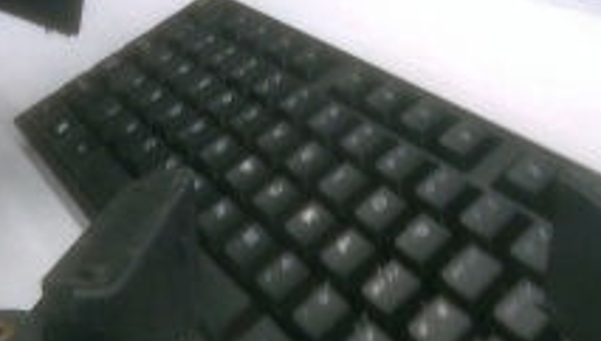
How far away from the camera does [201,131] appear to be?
25.3 centimetres

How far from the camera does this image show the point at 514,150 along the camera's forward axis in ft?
0.672

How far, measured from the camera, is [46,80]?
35.5cm

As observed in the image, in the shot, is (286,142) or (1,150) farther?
(1,150)

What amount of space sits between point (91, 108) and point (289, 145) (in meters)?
0.111

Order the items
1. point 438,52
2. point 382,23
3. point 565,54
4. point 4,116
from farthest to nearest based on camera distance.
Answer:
point 4,116, point 382,23, point 438,52, point 565,54

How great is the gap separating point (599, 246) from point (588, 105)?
17.4cm

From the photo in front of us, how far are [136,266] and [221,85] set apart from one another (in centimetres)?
20.7

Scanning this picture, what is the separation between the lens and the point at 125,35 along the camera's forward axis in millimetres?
373

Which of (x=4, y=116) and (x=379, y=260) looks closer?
(x=379, y=260)

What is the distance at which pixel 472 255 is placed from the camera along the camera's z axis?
0.583 ft

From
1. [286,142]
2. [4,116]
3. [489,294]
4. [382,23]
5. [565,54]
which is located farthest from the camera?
[4,116]

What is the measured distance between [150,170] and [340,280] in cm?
10.0

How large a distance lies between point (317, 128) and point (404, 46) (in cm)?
8.8

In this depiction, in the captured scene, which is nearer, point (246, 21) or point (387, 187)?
point (387, 187)

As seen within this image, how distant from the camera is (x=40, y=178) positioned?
11.50 inches

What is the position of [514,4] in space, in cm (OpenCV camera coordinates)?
(10.6, -8.2, 29.9)

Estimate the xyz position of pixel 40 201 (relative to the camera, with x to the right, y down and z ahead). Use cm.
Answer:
(-11.7, 1.4, 28.0)

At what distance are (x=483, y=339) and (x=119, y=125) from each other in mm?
183

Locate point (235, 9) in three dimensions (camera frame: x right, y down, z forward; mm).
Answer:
(-34, -85, 323)

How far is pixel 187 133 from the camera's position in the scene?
25.5 centimetres

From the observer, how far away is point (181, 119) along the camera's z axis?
263 millimetres

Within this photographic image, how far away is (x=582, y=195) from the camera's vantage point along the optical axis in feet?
0.287
